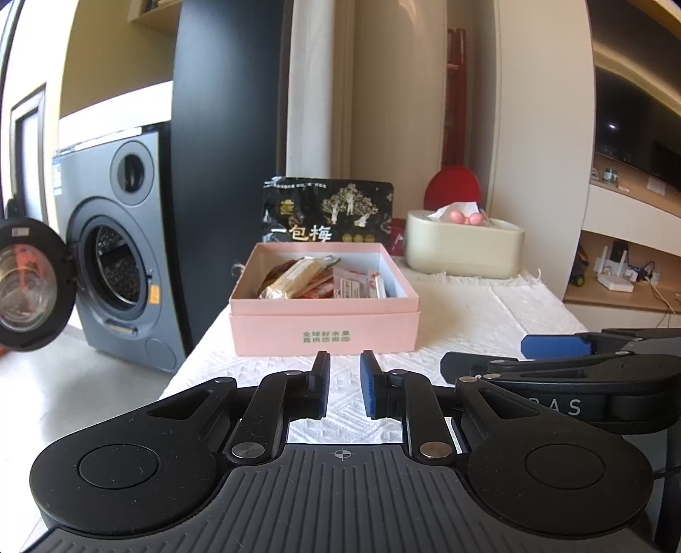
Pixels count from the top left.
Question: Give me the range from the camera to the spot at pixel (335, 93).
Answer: It's roughly 23.2 in from the lens.

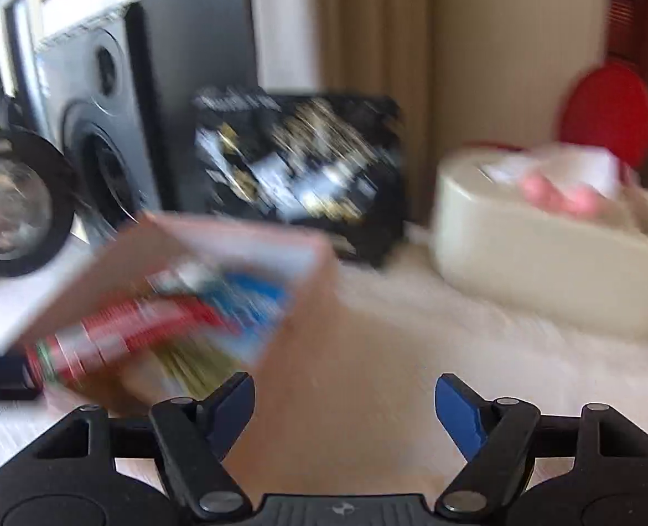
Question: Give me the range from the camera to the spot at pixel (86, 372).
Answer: It's roughly 8.8 in from the lens.

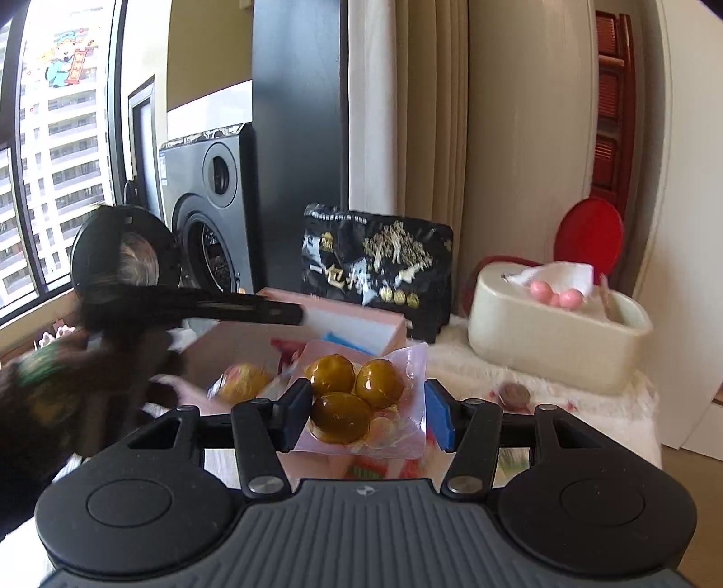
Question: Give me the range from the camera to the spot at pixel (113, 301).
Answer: It's roughly 6.7 in from the lens.

